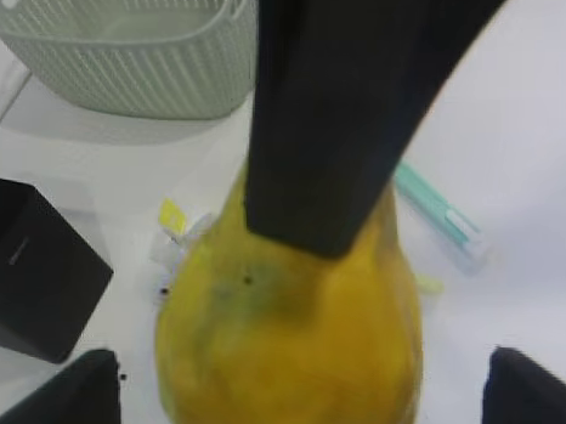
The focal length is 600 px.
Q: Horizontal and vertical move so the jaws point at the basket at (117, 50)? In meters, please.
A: left: 0.124 metres, then up: 0.042 metres
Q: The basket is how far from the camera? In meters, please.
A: 0.417 metres
